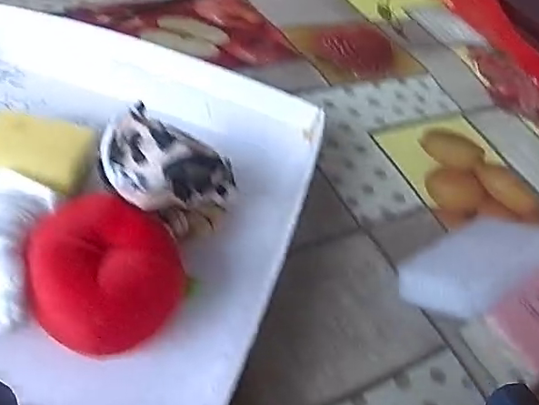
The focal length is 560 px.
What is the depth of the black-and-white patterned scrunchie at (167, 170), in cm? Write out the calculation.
Actual size ≈ 3.8 cm
Opposite edges: (139, 208), (186, 133)
Apparent size = √((186 - 139)² + (208 - 133)²) = 89 px
Depth = focal length · actual size / apparent size = 560 · 3.8 / 89 = 23.9 cm
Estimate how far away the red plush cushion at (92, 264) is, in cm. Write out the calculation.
Actual size ≈ 6.5 cm
Opposite edges: (48, 215), (156, 334)
Apparent size = √((156 - 48)² + (334 - 215)²) = 161 px
Depth = focal length · actual size / apparent size = 560 · 6.5 / 161 = 22.6 cm
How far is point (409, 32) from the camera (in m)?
0.49
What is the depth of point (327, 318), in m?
0.28
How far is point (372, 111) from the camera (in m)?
0.40
